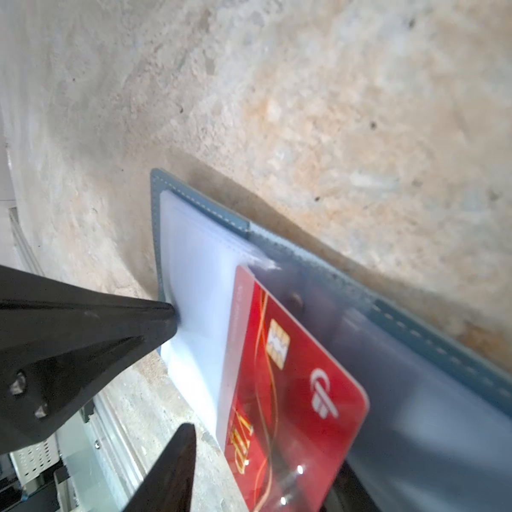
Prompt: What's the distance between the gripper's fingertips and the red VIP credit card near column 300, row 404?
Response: ~0.032 metres

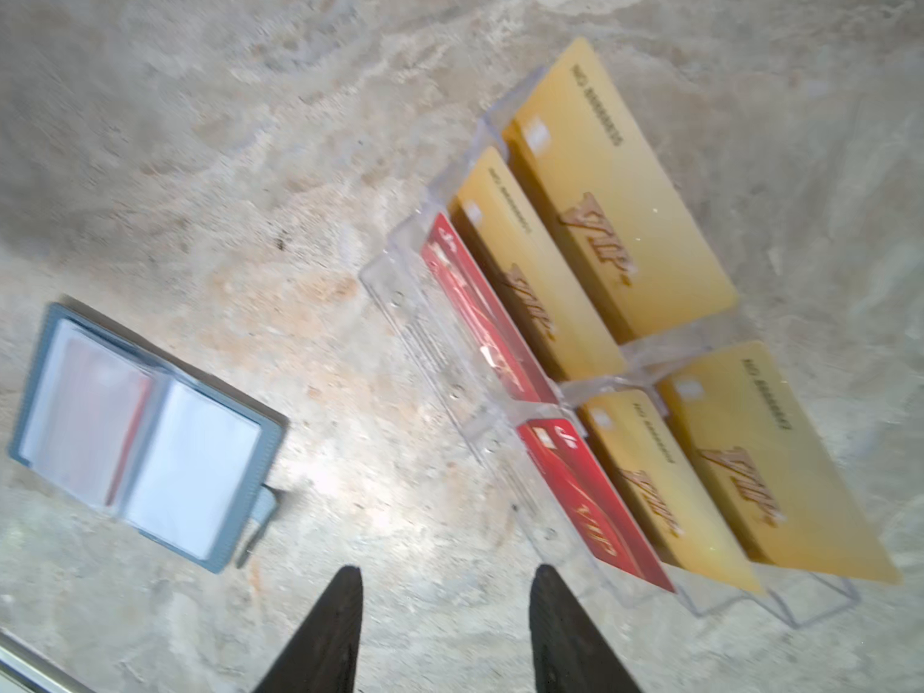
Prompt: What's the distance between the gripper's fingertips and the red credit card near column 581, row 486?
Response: ~0.116 metres

